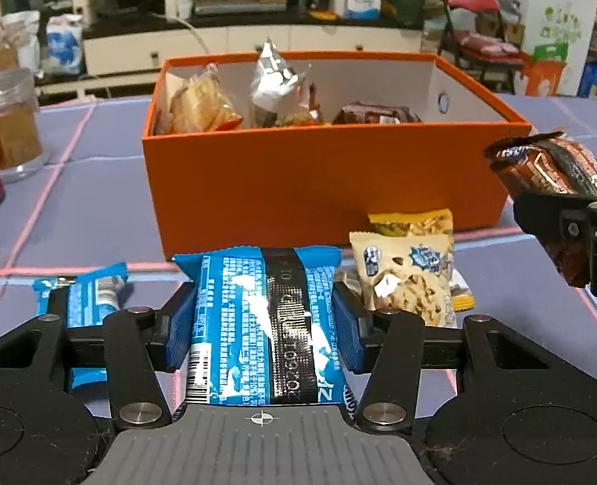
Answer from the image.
Q: quick check: the plastic jar near (9, 122) or the orange shoebox near (314, 181) closer to cam?
A: orange shoebox
Q: From the camera, how far is the cracker pack near (203, 106)? Give it in cm. Number only.
A: 26.7
Q: which is deeper the silver-topped pouch near (278, 81) or the surface at (465, 336)
A: silver-topped pouch near (278, 81)
Q: Which is the more faraway one, the cookie packet near (411, 275) or the blue wafer packet near (258, 319)?
A: cookie packet
Q: Work out how far the brown packet near (375, 113) is from the camera's viewpoint. Give it in cm. Number only.
A: 35.1
Q: How far do you reckon the cracker pack near (203, 106) is from the blue wafer packet near (258, 319)? Give it in cm. Number only.
A: 18.7
